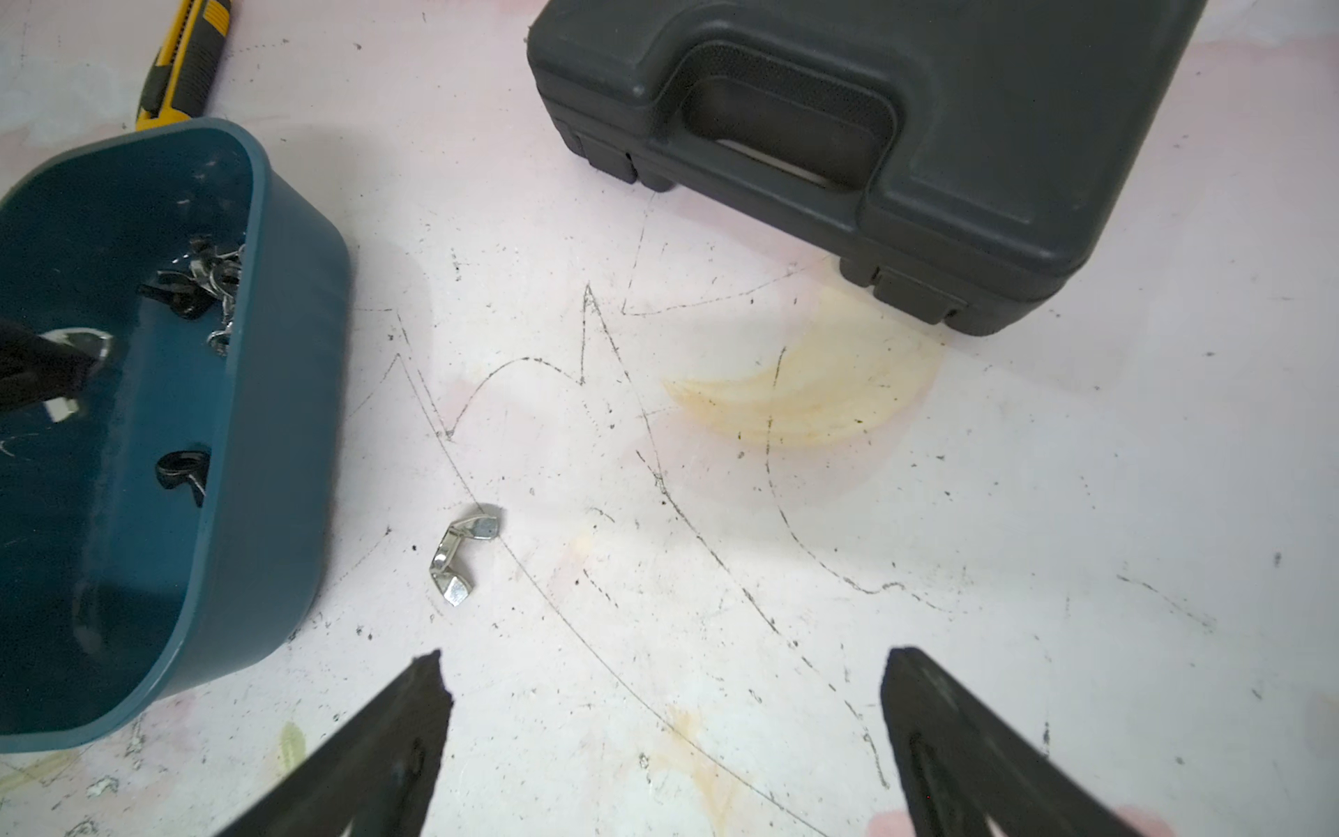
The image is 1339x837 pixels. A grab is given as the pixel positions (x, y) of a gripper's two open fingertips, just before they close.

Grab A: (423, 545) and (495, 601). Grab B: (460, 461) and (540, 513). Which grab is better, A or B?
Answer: A

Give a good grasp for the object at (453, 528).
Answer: [[433, 534], [499, 575]]

